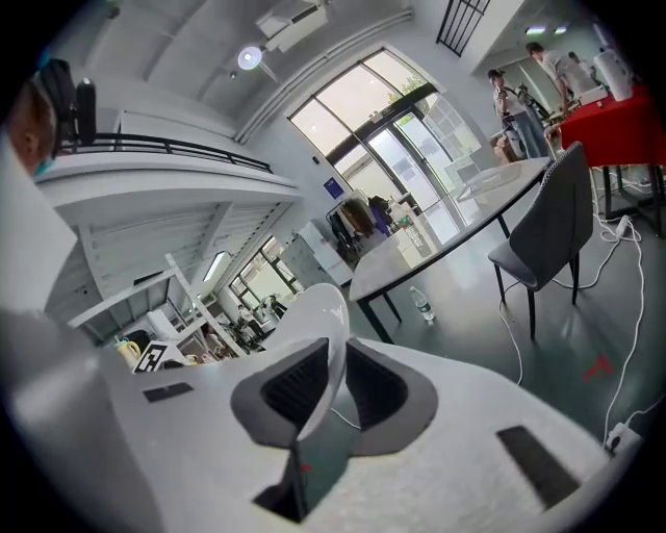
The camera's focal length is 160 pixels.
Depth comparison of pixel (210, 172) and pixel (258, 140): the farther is pixel (258, 140).
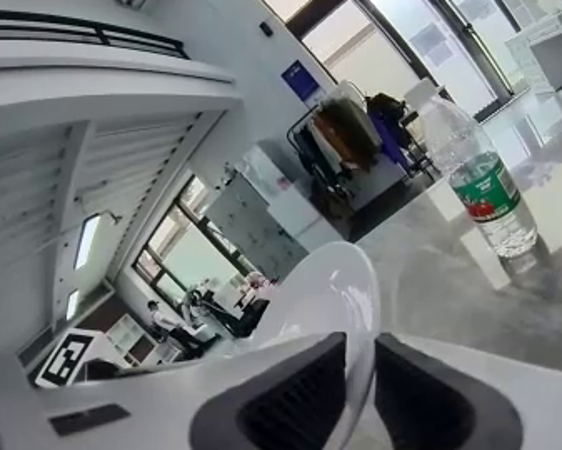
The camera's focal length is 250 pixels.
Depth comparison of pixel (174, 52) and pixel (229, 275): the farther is pixel (229, 275).
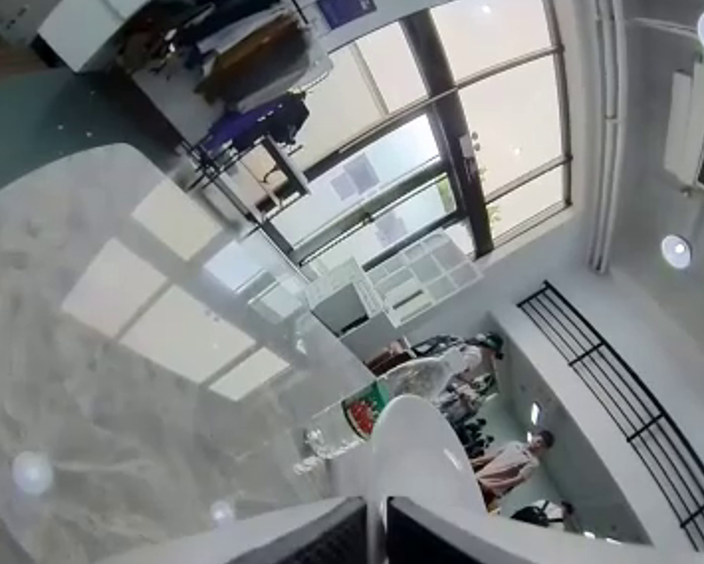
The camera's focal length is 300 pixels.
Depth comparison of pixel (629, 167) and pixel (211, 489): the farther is pixel (629, 167).
